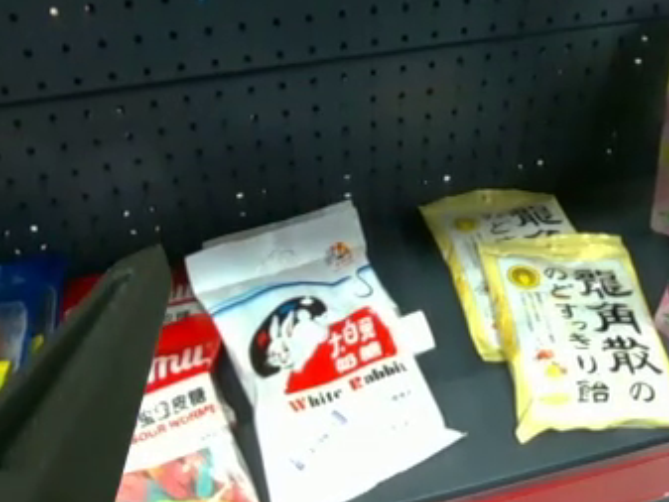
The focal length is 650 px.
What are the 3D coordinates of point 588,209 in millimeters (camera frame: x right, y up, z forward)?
(245, 39, 616)

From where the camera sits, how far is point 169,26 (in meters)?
0.479

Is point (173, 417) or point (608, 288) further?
point (608, 288)

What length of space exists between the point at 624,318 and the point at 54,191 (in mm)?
464

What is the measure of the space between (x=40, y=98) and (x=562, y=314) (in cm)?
42.3

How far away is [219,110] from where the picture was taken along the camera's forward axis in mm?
524

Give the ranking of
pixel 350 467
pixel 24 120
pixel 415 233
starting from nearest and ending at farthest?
pixel 350 467 < pixel 24 120 < pixel 415 233

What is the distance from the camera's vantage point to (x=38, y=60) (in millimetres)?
475

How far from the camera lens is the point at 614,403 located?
1.481 ft

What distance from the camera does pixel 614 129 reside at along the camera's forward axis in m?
0.618

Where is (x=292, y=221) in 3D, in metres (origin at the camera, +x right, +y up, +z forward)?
(-0.033, 0.023, 0.537)

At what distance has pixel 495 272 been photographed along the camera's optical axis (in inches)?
20.94

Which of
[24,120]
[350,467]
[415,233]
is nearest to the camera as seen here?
[350,467]

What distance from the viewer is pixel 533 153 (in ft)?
2.020

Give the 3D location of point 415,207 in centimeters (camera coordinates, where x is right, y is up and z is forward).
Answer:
(7.9, 4.0, 62.7)

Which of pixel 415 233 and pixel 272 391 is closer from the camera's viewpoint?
pixel 272 391

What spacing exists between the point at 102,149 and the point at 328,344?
0.768 feet

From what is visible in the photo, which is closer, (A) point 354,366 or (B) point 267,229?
(A) point 354,366

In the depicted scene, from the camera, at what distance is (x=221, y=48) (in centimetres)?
49.6

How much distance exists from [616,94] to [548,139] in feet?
0.234

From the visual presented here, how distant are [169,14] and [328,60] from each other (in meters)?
0.120

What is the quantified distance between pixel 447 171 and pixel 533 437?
10.38 inches

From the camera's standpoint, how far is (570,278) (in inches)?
20.79
